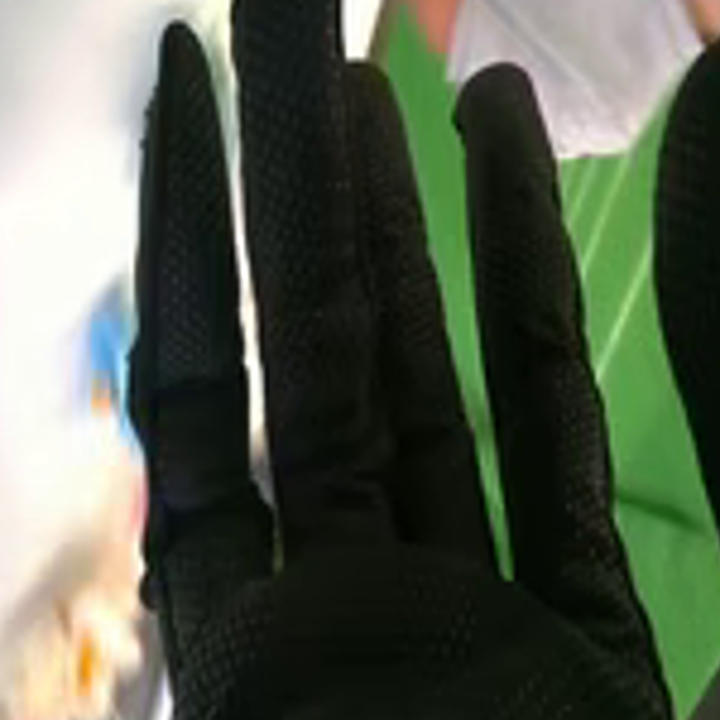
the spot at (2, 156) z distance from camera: 16cm
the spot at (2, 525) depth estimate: 21cm
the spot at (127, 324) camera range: 23cm
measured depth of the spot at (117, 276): 22cm
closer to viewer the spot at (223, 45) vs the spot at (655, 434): the spot at (223, 45)
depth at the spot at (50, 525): 24cm
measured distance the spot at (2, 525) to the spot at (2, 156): 9cm
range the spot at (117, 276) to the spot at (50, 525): 7cm
